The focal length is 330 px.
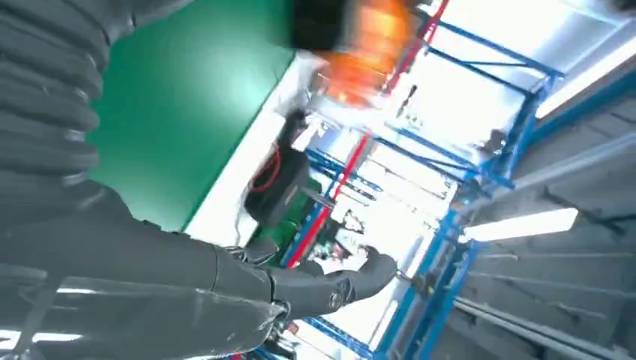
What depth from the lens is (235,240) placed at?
121.8 centimetres

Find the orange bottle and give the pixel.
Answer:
(367, 44)
